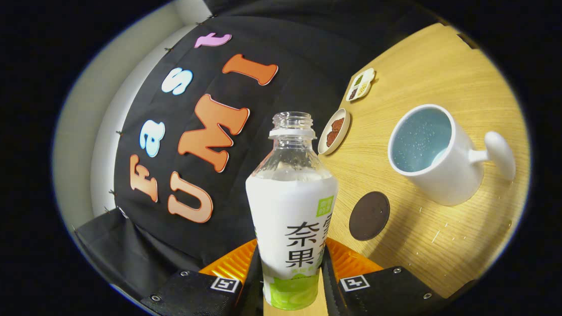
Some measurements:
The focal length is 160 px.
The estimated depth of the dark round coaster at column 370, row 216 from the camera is 8.6 inches.
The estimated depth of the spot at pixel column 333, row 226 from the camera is 12.0 inches.
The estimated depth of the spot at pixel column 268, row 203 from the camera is 3.3 inches.
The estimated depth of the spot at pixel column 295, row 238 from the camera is 3.3 inches.
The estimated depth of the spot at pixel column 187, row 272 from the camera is 2.4 inches.
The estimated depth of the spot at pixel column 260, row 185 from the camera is 3.4 inches.
